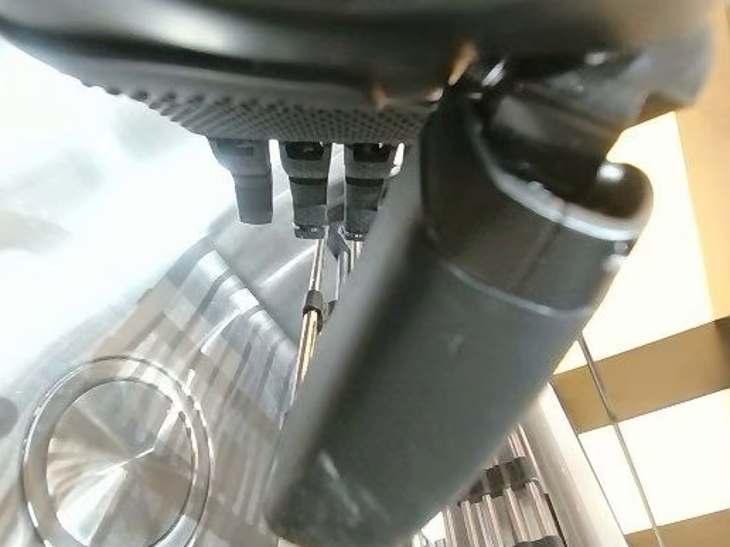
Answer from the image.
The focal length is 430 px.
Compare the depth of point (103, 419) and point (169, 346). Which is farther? point (169, 346)
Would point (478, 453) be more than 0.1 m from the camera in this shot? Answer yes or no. no
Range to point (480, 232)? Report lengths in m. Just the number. 0.050
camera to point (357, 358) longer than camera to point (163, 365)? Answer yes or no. no
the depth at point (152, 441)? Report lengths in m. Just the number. 0.292
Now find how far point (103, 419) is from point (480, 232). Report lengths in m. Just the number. 0.306
